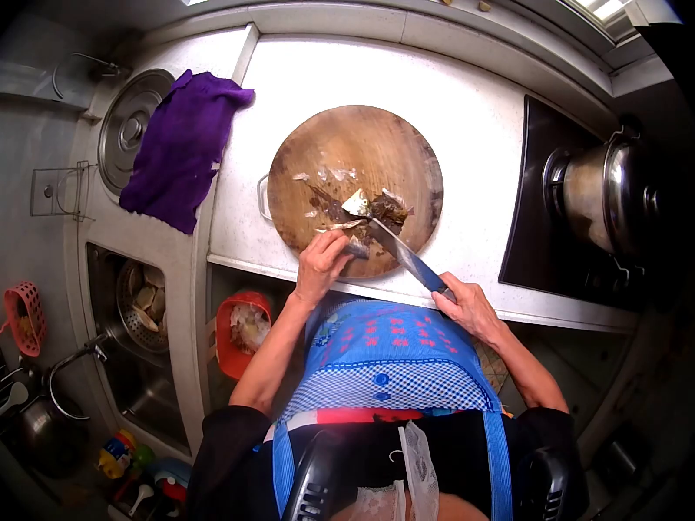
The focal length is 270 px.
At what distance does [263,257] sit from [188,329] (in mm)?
255

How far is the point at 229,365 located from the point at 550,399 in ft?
2.64

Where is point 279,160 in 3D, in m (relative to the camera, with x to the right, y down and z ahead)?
(-0.126, -0.187, 0.462)

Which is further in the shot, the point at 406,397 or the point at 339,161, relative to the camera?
the point at 339,161

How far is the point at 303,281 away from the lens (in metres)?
0.43

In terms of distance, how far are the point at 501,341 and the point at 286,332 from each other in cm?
33.8

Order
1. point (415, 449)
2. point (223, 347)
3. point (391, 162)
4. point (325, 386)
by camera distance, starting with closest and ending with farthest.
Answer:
1. point (415, 449)
2. point (325, 386)
3. point (391, 162)
4. point (223, 347)

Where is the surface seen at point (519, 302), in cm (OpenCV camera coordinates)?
(40.1, 9.8, 52.4)

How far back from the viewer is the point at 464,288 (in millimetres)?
371

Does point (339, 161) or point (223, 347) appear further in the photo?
point (223, 347)

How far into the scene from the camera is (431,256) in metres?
0.52

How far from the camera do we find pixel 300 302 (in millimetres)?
429

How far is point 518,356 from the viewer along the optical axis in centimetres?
32.5

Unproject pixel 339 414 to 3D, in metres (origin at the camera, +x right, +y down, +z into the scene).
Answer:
(-0.007, 0.146, 0.223)

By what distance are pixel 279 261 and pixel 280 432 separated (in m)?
0.37

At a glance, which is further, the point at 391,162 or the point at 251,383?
the point at 391,162

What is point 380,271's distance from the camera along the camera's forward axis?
493 mm

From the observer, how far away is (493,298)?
533 millimetres

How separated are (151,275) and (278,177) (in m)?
0.57

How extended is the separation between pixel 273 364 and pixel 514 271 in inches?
20.29

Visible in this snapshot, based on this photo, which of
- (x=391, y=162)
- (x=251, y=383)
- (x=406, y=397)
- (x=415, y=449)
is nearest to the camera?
(x=415, y=449)

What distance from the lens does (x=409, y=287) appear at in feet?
1.77

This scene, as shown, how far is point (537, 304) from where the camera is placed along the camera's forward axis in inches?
20.53
